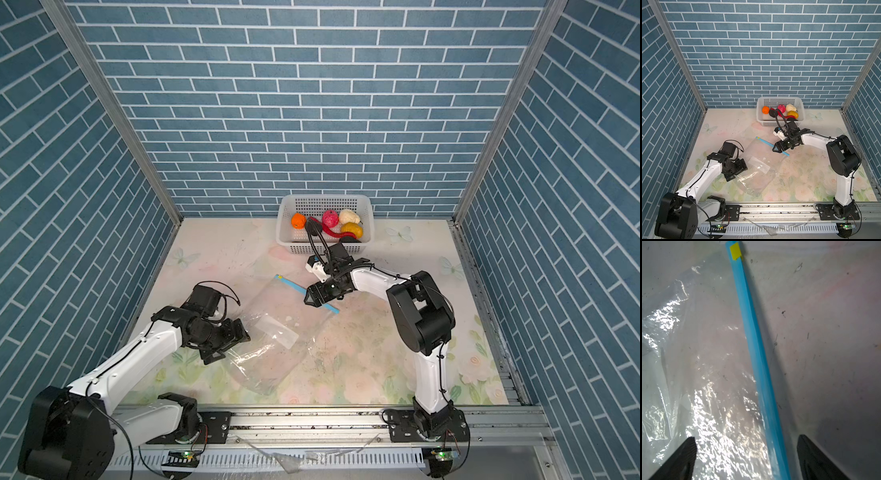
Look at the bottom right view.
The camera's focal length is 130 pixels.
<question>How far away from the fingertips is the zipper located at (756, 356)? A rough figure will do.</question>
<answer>Roughly 7 cm.</answer>
